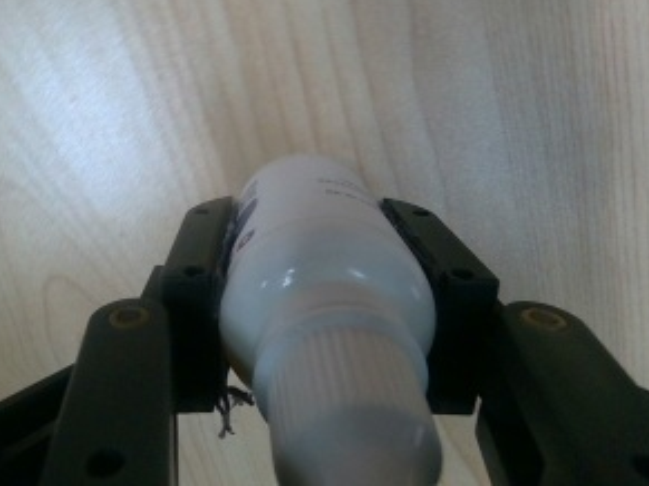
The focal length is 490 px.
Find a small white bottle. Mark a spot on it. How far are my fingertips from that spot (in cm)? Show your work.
Where the fingertips would meet: at (295, 255), depth ≈ 11.2 cm
Small white bottle: at (326, 310), depth ≈ 6.5 cm
Ahead = object depth - fingertip depth = 6.5 - 11.2 = -4.7 cm
Right of the fingertips ≈ 0.0 cm
Down from the fingertips ≈ 0.4 cm
Straight-line distance = √(ahead² + right² + down²) = √((-4.7)² + 0.0² + 0.4²) = 4.7 cm
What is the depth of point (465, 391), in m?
0.081
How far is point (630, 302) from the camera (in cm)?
14.7
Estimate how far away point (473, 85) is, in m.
0.123
